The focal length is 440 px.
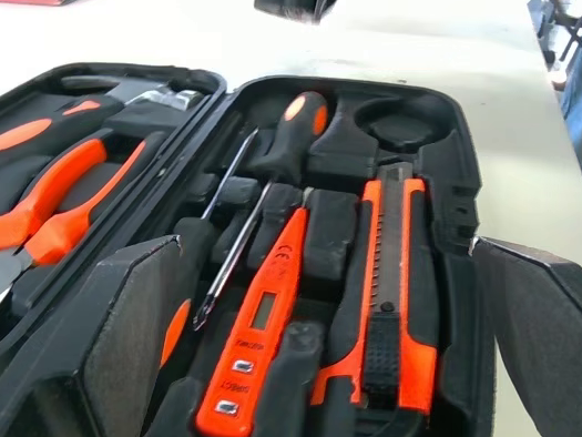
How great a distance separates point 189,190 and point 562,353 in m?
0.179

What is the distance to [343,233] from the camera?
18.9cm

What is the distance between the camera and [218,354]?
15.5 cm

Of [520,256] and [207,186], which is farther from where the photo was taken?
[207,186]

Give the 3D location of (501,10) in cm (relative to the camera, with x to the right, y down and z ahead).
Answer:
(21.4, -21.2, 44.7)

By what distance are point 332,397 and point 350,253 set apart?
0.219 ft

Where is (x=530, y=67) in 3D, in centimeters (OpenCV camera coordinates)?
(19.0, -12.0, 34.7)

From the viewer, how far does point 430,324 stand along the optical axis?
148 millimetres

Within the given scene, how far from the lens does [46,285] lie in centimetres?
16.3

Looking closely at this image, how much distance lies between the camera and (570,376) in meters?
0.068

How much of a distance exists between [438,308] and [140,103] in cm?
23.0

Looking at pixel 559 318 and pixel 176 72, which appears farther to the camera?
pixel 176 72

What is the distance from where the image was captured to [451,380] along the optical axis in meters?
0.132

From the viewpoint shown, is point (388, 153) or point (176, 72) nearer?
point (388, 153)

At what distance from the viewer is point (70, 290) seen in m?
0.162

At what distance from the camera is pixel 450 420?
0.409 ft
